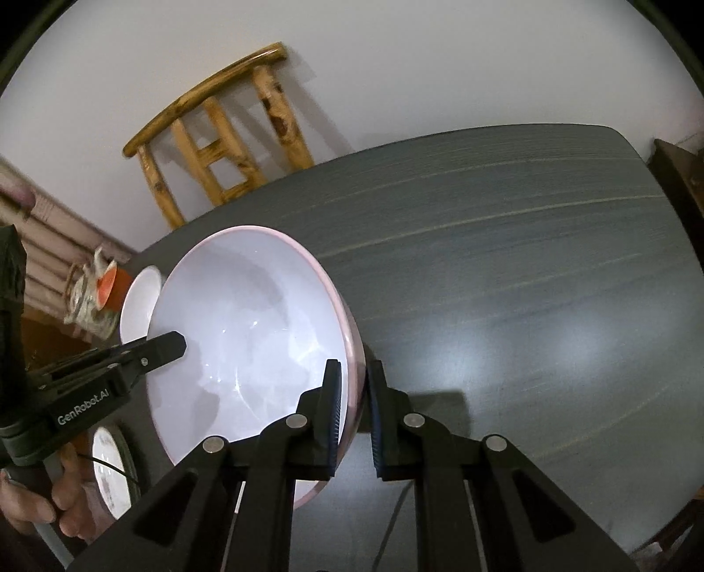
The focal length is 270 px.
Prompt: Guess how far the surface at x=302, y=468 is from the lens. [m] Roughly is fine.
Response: 0.06m

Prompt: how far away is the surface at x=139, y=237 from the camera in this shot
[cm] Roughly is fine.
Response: 74cm

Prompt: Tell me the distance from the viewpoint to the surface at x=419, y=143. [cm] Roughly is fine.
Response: 31cm

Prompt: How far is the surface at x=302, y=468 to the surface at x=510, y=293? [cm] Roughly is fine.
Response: 23cm

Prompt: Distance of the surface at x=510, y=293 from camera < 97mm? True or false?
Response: False

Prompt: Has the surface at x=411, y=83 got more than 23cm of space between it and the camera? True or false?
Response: True

